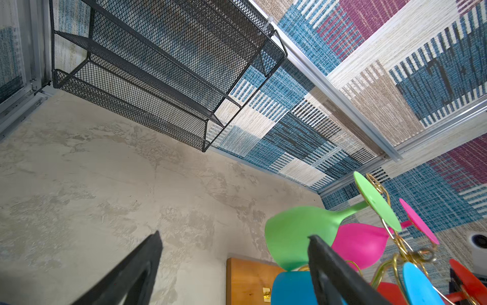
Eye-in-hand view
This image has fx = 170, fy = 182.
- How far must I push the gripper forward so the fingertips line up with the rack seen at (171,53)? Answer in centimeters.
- About 40.8 cm along the axis.
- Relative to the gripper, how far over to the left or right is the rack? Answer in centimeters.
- It's 15.6 cm left.
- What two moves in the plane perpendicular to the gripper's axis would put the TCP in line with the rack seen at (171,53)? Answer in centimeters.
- The gripper should go 15.6 cm left and 9.3 cm up.
